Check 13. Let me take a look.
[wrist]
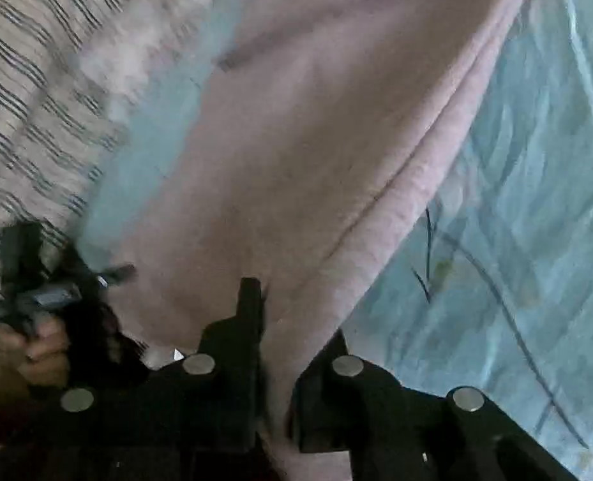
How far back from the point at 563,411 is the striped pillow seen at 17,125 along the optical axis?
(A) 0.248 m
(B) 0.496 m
B

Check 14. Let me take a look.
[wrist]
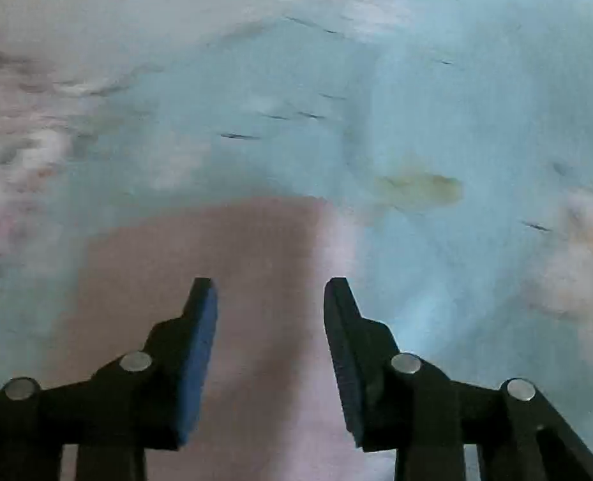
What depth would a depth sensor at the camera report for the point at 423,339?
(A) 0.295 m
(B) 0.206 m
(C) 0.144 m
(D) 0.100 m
B

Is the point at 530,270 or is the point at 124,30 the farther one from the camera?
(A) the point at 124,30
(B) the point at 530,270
A

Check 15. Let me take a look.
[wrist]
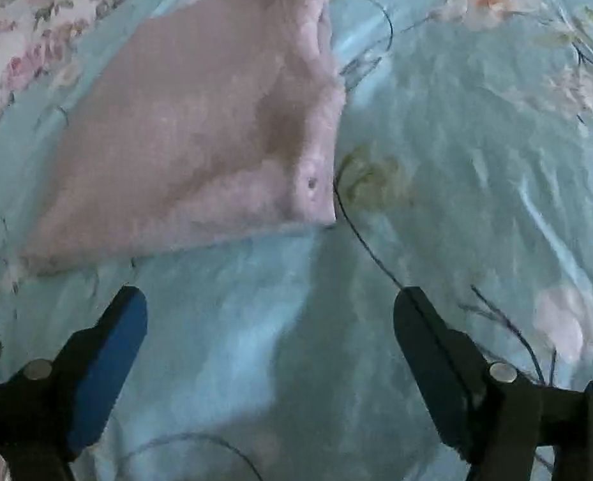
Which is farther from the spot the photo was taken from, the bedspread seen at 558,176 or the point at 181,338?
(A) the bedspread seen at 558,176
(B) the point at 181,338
B

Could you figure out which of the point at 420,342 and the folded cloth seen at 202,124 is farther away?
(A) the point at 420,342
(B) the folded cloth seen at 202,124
B

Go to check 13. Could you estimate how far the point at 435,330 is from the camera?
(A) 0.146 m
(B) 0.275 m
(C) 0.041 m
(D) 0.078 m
A

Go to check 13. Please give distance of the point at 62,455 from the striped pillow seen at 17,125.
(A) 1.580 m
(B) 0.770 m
B

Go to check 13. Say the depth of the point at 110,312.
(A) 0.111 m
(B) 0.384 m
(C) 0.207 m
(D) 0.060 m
B

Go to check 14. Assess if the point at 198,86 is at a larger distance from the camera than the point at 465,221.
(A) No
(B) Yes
B

